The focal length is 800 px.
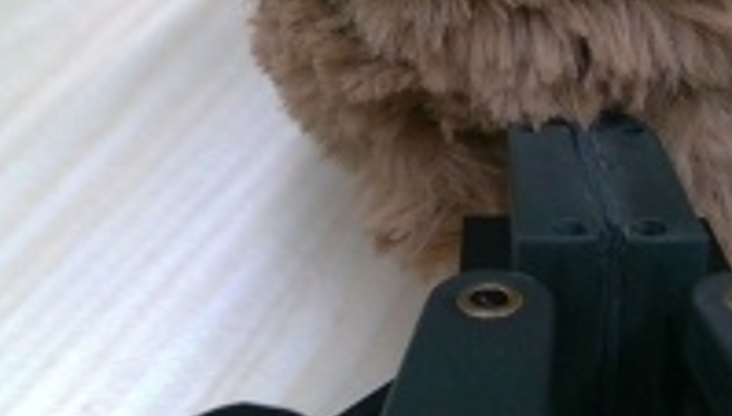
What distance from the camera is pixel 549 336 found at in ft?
0.226

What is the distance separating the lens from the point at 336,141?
143mm

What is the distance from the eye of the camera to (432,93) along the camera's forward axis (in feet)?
0.399

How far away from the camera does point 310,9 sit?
4.86 inches

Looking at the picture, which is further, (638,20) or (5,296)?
(5,296)

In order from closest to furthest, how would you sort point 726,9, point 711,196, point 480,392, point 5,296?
1. point 480,392
2. point 726,9
3. point 711,196
4. point 5,296

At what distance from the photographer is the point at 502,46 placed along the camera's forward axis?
0.369ft

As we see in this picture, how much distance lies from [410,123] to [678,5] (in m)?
0.049

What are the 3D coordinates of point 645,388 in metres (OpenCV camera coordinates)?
(0.030, 0.019, 0.083)

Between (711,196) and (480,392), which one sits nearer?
(480,392)

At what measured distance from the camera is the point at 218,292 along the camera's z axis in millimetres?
202

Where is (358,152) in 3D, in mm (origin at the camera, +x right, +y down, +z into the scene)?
(-1, -10, 143)

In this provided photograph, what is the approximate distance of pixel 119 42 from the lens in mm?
245

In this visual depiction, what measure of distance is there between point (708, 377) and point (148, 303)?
0.156 meters

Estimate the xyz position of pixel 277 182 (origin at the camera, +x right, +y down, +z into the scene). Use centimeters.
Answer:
(-2.2, -0.7, 21.6)

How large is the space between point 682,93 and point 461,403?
0.242ft

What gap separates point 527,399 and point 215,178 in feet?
0.546

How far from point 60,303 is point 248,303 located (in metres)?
0.043

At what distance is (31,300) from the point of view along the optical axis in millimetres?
206

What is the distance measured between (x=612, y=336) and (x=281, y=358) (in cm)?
12.0

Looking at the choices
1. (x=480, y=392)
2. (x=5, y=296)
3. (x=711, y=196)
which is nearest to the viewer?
(x=480, y=392)

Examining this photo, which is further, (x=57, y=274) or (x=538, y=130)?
(x=57, y=274)

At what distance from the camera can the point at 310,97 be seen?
136mm
